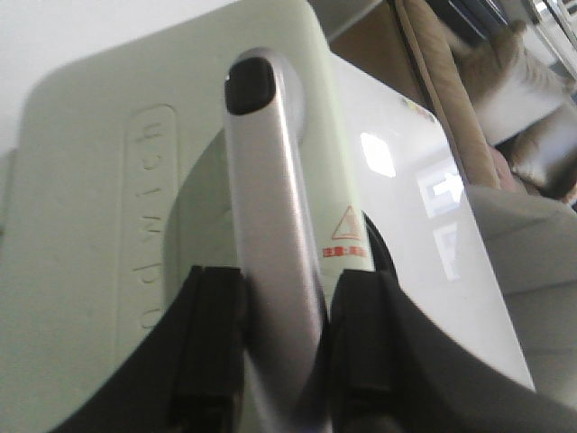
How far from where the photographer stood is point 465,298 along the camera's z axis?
0.75m

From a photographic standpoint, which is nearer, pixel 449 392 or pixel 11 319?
pixel 449 392

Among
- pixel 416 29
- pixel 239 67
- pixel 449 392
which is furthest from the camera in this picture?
pixel 416 29

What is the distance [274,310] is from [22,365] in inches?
4.89

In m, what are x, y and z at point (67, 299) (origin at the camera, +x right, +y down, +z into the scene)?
(-0.085, 0.039, 0.171)

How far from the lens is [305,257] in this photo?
10.6 centimetres

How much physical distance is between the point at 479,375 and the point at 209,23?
163 mm

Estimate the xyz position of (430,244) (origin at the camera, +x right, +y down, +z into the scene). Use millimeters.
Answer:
(233, 78, 734)

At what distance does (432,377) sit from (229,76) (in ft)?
0.31

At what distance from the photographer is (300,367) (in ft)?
0.33

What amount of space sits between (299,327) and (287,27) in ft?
0.37

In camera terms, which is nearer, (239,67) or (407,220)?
(239,67)

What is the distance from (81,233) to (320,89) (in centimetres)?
11.0

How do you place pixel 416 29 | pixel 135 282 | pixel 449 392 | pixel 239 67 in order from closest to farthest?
pixel 449 392
pixel 239 67
pixel 135 282
pixel 416 29

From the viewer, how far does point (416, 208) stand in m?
0.75

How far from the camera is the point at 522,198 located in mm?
971

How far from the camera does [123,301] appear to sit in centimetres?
15.9

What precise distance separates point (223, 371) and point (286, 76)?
0.283 ft

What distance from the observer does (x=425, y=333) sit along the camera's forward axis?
0.09 meters

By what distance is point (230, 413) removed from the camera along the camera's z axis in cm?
7.6

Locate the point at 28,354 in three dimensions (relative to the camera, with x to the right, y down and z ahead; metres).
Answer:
(-0.100, 0.061, 0.170)

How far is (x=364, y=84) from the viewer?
798 mm

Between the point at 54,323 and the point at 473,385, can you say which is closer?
the point at 473,385
